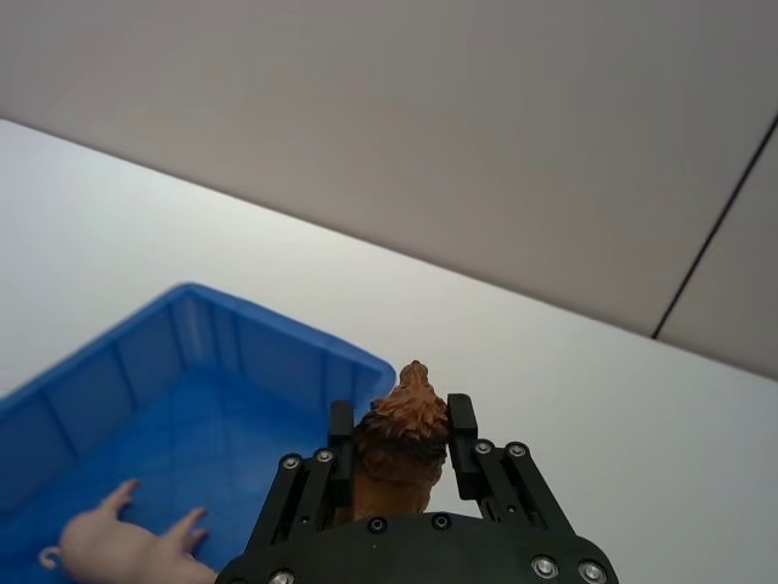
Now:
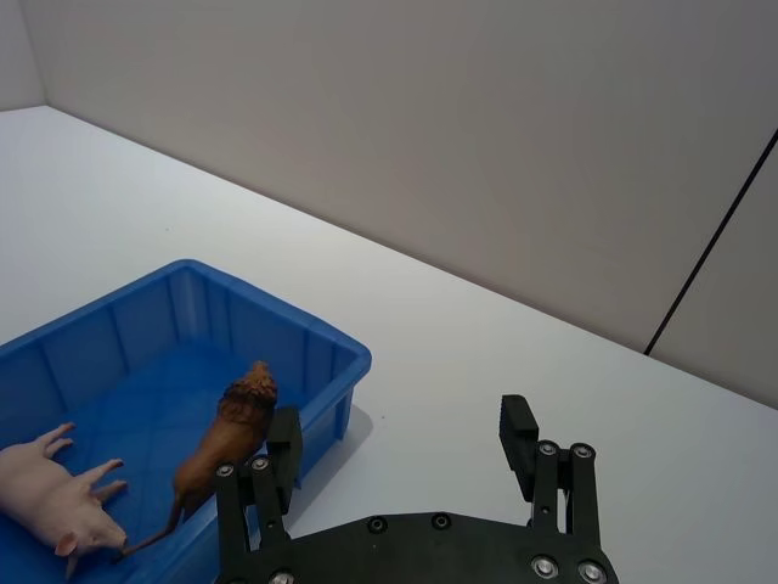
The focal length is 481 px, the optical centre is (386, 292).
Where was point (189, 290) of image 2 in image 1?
[192, 315]
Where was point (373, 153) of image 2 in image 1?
[365, 155]
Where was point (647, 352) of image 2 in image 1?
[655, 335]
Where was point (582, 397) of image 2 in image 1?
[601, 390]
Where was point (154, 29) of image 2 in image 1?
[123, 38]
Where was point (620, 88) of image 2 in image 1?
[620, 75]
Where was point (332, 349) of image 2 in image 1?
[353, 368]
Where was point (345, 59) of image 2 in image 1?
[330, 59]
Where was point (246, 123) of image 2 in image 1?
[228, 131]
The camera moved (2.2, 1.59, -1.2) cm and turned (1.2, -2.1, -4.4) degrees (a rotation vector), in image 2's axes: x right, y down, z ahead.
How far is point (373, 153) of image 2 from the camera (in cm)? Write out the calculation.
Same point in image 1: (365, 155)
Lens distortion: small
Without the rotation = (365, 155) rotated by (-1.2, 2.1, 4.4) degrees = (393, 165)
Shift in x = 393 - 373 = 20 px
Pixels from centre = 393 - 386 = 7 px
Depth = (focal length * move right - pixels from centre * move ahead) / shift = (481 * 2.2 - 7 * (-1.2)) / 20 = (1058.2 - (-8.4)) / 20 = 1066.6 / 20 = 53.3 cm
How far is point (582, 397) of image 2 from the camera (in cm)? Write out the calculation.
Same point in image 1: (601, 390)
Lens distortion: small
Without the rotation = (601, 390) rotated by (-1.2, 2.1, 4.4) degrees = (615, 420)
Shift in x = 615 - 582 = 33 px
Pixels from centre = 615 - 386 = 229 px
Depth = (focal length * move right - pixels from centre * move ahead) / shift = (481 * 2.2 - 229 * (-1.2)) / 33 = (1058.2 - (-274.8)) / 33 = 1333 / 33 = 40.4 cm
